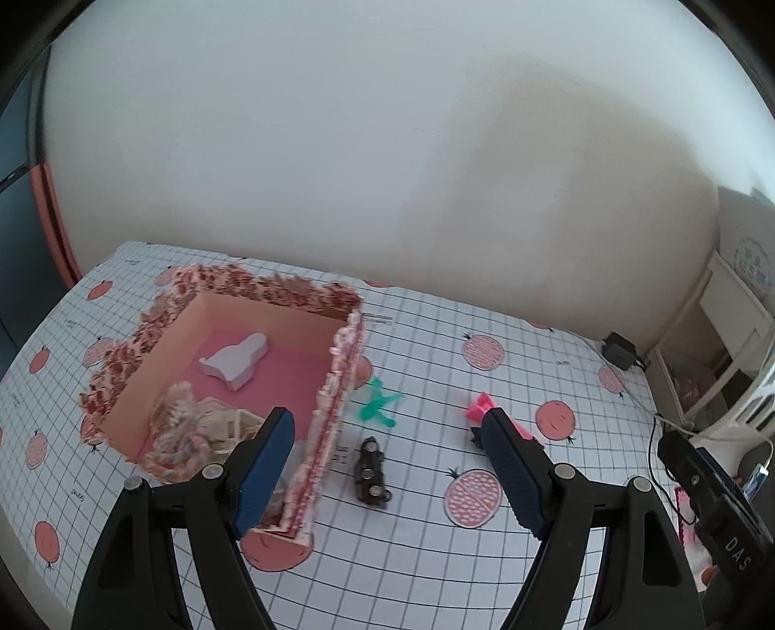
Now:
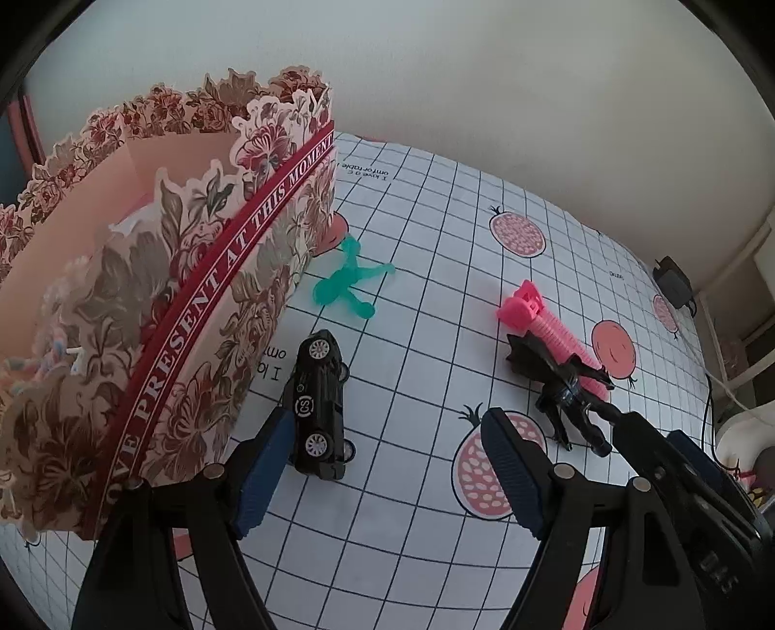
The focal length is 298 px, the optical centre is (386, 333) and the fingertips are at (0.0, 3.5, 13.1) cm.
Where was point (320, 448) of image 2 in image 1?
[378, 492]
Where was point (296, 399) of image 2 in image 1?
[362, 471]
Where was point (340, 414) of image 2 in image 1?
[382, 477]
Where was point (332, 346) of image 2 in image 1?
[376, 444]
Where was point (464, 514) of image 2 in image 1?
[453, 526]
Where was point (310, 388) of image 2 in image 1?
[369, 465]
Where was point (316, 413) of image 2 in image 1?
[374, 476]
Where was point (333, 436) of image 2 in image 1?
[383, 486]
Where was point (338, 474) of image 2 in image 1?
[384, 507]
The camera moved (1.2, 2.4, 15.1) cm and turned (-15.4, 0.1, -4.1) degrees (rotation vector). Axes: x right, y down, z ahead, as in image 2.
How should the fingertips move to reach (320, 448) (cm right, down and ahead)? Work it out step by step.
Match in image 1: (378, 492)
Lens distortion: large, but it has little effect on this depth
Corrected for the turn = (378, 492) rotated by (15.4, -0.1, 4.1) degrees = (371, 399)
Disparity in x = 371 - 320 = 51 px
Pixels from centre = 371 - 386 = -15 px
Depth = (focal length * move right - pixels from centre * move ahead) / disparity = (298 * 1.2 - (-15) * 15.1) / 51 = (357.6 - (-226.5)) / 51 = 584.1 / 51 = 11.5 cm
Right of the camera ~ -2.7 cm
Down from the camera ~ 4.8 cm
Offset = (right, down, depth) - fingertips = (-2.7, 4.8, 11.5) - (0.0, 3.5, 13.1) = (-2.7, 1.3, -1.6) cm
Between the fingers? maybe
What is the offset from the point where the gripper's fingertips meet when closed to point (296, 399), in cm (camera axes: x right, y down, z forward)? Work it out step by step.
Match in image 1: (362, 471)
Lens distortion: small
Corrected for the turn = (362, 471) rotated by (15.4, -0.1, 4.1) degrees = (357, 381)
Disparity in x = 357 - 296 = 61 px
Pixels from centre = 357 - 386 = -29 px
Depth = (focal length * move right - pixels from centre * move ahead) / disparity = (298 * 1.2 - (-29) * 15.1) / 61 = (357.6 - (-437.9)) / 61 = 795.5 / 61 = 13.0 cm
Right of the camera ~ -4.1 cm
Down from the camera ~ 3.0 cm
Offset = (right, down, depth) - fingertips = (-4.1, 3.0, 13.0) - (0.0, 3.5, 13.1) = (-4.1, -0.5, -0.1) cm
Between the fingers? maybe
